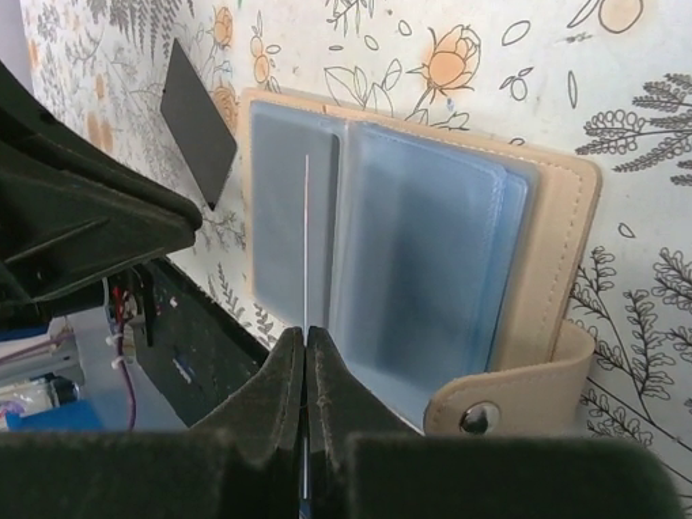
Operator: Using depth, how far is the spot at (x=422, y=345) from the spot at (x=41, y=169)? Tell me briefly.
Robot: They're about 0.163 m apart.
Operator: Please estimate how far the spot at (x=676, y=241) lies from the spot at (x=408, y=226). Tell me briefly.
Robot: Straight line: 0.073 m.
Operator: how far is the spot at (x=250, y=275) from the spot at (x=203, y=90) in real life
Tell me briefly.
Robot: That's roughly 0.102 m.
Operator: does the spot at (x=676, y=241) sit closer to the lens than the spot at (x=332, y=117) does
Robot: yes
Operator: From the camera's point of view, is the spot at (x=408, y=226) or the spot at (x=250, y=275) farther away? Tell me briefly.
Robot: Looks like the spot at (x=250, y=275).
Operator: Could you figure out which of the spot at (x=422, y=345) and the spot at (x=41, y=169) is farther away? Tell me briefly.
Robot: That would be the spot at (x=41, y=169).
